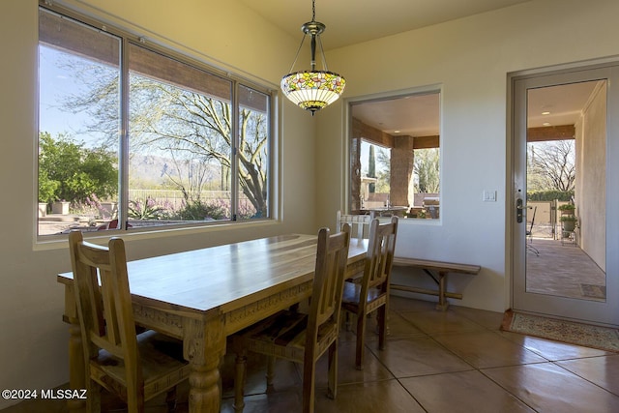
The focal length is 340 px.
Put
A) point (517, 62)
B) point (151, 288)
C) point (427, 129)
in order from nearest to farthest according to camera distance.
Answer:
point (151, 288) < point (517, 62) < point (427, 129)

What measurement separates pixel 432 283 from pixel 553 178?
5.24 feet

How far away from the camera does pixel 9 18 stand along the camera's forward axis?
1.88m

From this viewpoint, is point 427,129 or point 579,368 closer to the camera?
point 579,368

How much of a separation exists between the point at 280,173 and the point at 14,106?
250 centimetres

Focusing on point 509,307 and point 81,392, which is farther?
point 509,307

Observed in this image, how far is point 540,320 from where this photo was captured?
10.7ft

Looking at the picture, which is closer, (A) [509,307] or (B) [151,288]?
(B) [151,288]

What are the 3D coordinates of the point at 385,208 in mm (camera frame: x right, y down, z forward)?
(953, 24, 4328)

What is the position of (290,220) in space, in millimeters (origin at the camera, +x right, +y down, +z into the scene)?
(-228, 164, 4172)

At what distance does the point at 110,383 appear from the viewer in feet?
4.59

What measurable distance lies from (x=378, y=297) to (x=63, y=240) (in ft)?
6.95

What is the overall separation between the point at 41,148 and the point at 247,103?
6.69ft

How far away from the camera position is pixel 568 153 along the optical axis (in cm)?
334

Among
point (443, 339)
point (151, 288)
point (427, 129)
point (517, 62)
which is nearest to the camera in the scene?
point (151, 288)

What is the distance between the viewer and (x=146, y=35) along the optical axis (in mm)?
2615

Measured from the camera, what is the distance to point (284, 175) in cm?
407

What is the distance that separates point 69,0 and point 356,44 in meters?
3.03

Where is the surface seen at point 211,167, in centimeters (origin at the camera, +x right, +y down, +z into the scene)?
(-95, -37, 332)

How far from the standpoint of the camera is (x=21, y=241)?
1.94 metres

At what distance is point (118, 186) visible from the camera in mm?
2551

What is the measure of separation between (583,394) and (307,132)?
357 cm

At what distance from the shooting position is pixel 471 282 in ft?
11.8
